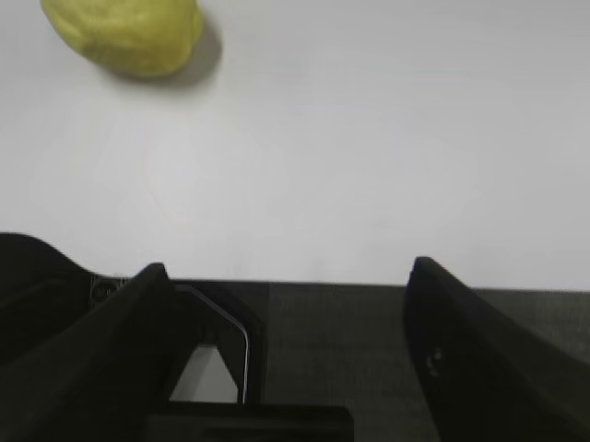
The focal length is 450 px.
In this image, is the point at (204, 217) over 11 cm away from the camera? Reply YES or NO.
YES

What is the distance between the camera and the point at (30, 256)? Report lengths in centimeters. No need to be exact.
approx. 28 cm

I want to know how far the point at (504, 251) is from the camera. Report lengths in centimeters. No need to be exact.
approx. 27 cm

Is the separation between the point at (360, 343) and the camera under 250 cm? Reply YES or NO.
YES

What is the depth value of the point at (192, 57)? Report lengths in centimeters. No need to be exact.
approx. 29 cm

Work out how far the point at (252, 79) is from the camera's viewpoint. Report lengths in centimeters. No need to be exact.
approx. 29 cm

